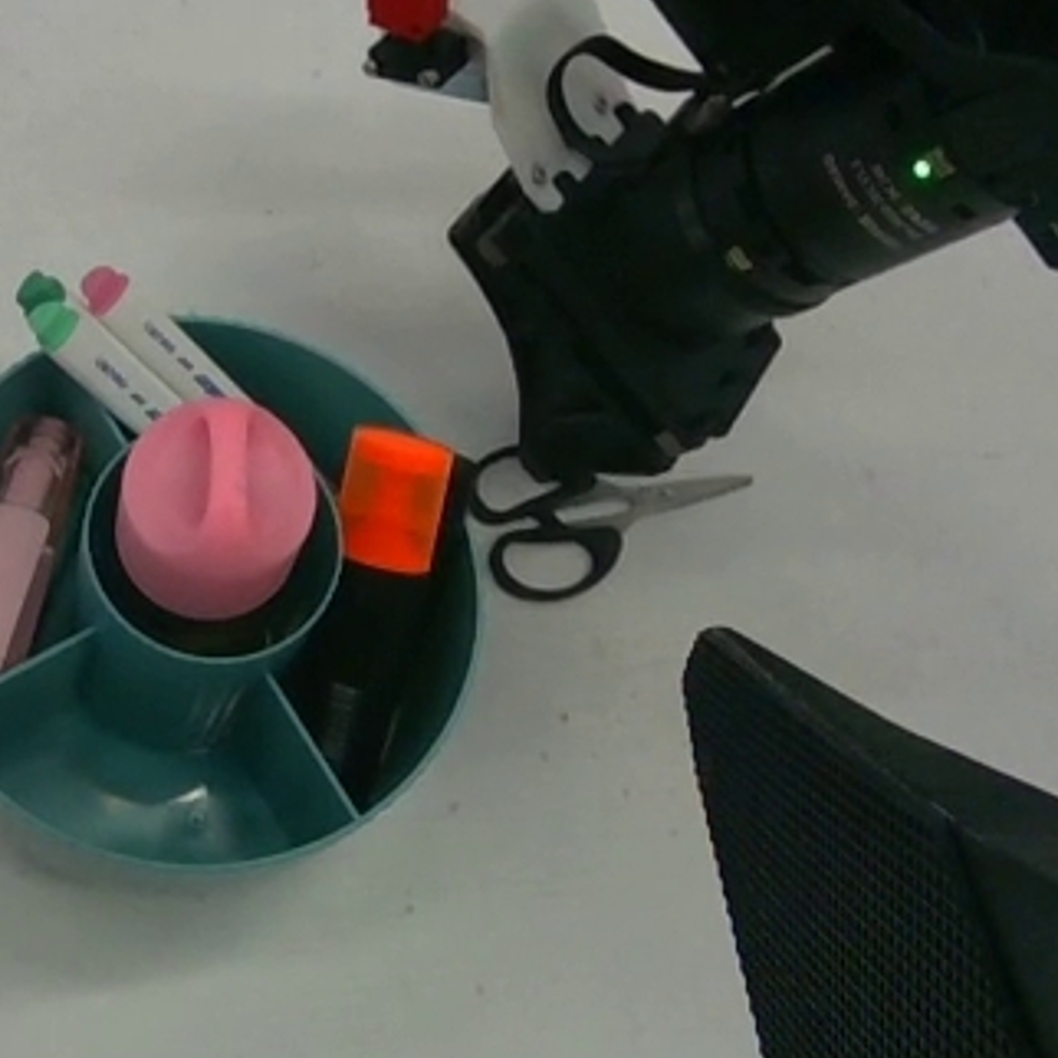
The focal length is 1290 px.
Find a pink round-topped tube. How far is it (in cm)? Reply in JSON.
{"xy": [215, 510], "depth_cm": 26.0}
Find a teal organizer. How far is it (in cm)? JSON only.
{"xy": [169, 832], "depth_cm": 37.3}
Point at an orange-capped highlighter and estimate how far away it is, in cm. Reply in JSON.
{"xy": [389, 573], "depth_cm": 32.6}
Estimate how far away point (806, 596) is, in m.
0.474
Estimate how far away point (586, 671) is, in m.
0.442
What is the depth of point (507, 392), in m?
0.478
